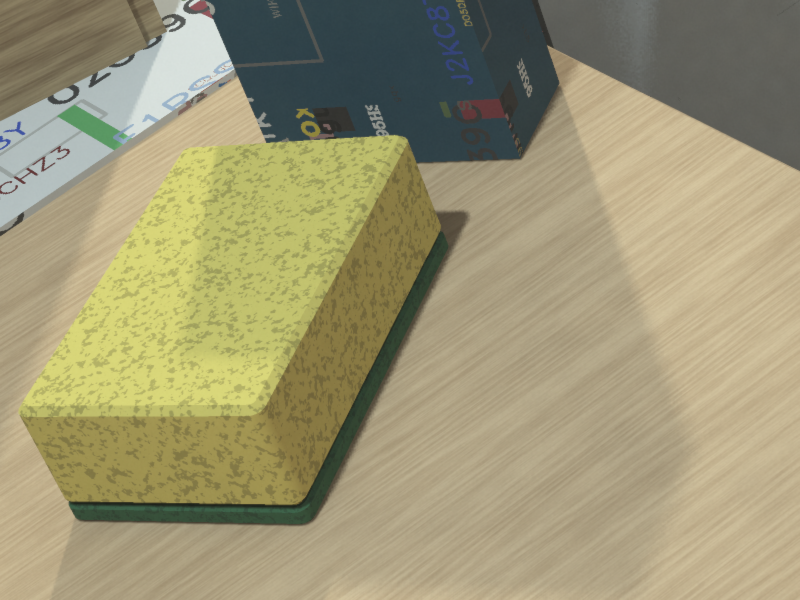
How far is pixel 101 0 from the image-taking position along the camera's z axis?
849mm

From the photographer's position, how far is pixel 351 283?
0.661 m

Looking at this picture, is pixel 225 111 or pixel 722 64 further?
pixel 722 64

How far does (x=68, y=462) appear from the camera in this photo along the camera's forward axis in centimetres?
65.5

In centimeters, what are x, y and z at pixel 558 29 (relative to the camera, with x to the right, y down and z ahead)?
(10.5, -17.9, 164.7)

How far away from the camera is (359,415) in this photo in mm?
663

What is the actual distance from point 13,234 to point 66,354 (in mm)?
147

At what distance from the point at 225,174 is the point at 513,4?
0.102 m

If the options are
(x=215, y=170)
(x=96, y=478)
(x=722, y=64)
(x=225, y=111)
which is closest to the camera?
(x=96, y=478)

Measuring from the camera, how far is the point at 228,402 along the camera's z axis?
622 mm

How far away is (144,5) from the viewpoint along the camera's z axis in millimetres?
859

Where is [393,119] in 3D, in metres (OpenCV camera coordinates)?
(-0.002, -0.054, 0.747)

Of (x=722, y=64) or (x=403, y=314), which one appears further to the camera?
(x=722, y=64)

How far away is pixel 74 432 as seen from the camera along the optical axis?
64.6cm

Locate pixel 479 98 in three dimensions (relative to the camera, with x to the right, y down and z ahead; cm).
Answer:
(2.3, -5.9, 72.9)

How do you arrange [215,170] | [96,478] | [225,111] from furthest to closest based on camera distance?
[225,111] → [215,170] → [96,478]

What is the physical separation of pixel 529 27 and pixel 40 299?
0.171m

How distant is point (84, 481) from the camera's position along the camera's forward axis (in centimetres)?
65.8

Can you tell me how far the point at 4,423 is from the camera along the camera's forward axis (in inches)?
28.30

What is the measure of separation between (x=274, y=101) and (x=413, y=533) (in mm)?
185

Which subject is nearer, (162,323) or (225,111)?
(162,323)

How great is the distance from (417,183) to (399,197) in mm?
12

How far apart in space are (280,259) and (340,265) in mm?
18
